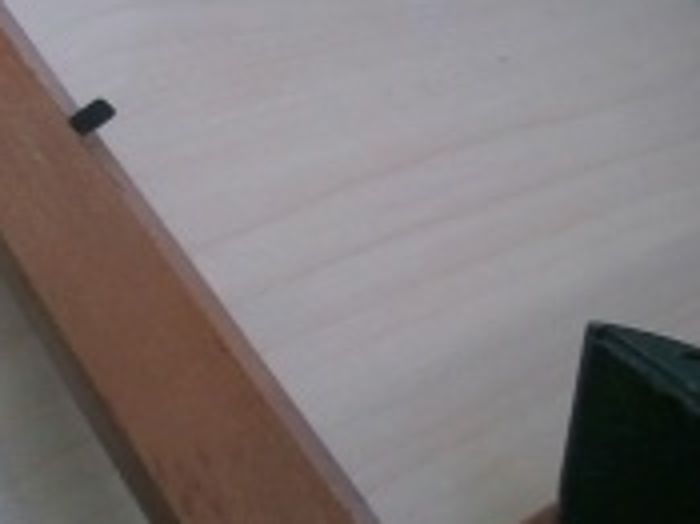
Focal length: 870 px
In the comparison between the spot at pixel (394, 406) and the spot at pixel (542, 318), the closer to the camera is the spot at pixel (394, 406).
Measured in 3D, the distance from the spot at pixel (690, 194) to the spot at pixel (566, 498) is 14.7 centimetres.
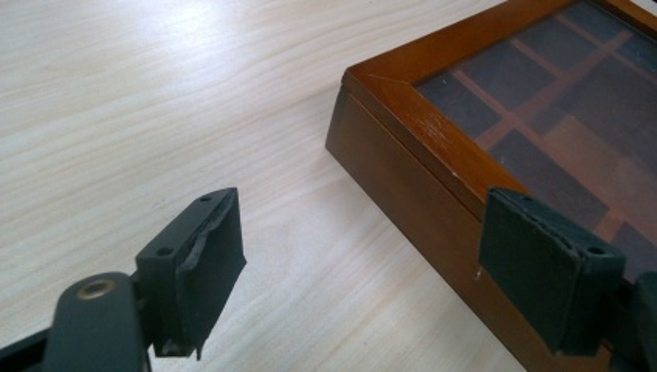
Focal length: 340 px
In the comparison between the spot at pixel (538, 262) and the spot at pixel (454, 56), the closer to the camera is the spot at pixel (538, 262).
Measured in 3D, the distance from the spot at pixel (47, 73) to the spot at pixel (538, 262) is 26.9 centimetres.
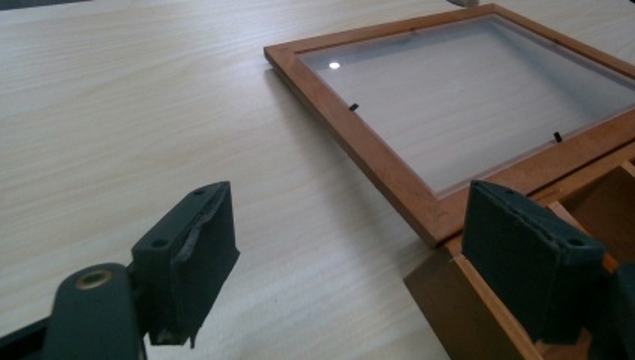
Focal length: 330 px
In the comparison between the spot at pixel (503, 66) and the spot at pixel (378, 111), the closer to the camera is the spot at pixel (378, 111).
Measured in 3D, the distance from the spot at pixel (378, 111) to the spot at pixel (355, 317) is 15.2 centimetres.
